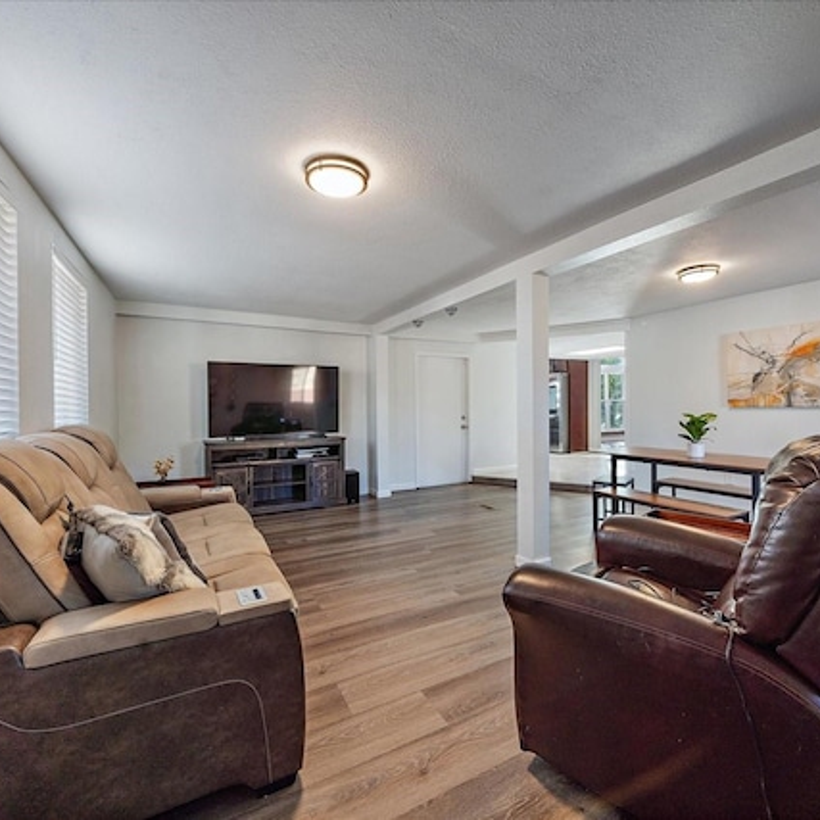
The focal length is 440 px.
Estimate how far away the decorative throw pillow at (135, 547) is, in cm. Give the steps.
Opposite edges: (65, 556), (189, 557)
Real size ≈ 35.9 cm
Apparent size = √((189 − 65)² + (557 − 556)²) = 124 px
Depth = focal length × real size / apparent size = 440 × 35.9 / 124 = 127.4 cm
